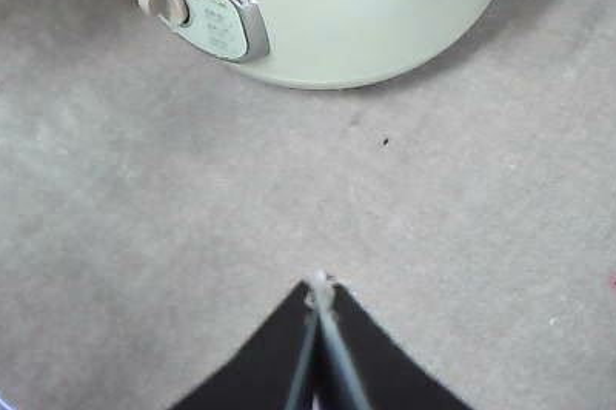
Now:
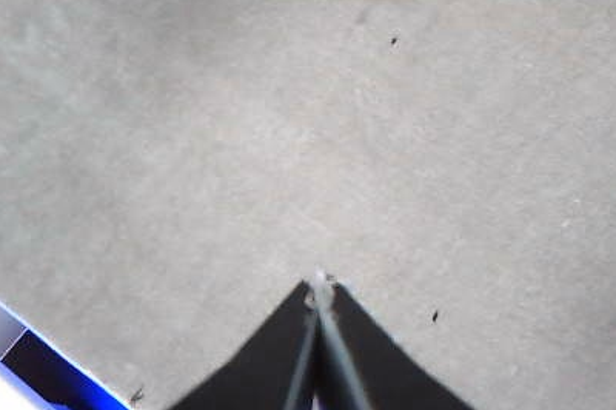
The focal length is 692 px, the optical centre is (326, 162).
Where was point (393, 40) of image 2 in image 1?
[385, 141]
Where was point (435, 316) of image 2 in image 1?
out of view
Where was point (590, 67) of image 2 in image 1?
[571, 169]
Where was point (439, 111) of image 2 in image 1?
[429, 209]
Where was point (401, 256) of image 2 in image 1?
hidden
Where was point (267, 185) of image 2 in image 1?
[262, 280]
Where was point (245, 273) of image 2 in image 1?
hidden
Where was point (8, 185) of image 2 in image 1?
[10, 278]
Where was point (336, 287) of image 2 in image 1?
on the gripper
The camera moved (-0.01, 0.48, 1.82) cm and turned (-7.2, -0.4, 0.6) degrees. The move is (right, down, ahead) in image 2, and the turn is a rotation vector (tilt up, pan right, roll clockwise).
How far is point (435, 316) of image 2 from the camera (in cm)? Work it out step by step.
In image 1: out of view, so can't triangulate
Depth ≈ 37.3 cm
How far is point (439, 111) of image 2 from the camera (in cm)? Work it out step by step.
In image 1: (429, 209)
Lens distortion: small
Without the rotation = (429, 209) rotated by (7.2, 0.4, -0.6) degrees = (434, 121)
Parallax in y = 121 - 111 = 10 px
Pixels from centre = 121 - 162 = -41 px
Depth = (focal length * move down - pixels from centre * move ahead) / parallax = (692 * 0.48 - (-41) * 1.82) / 10 = (332.16 - (-74.62)) / 10 = 406.78 / 10 = 40.7 cm
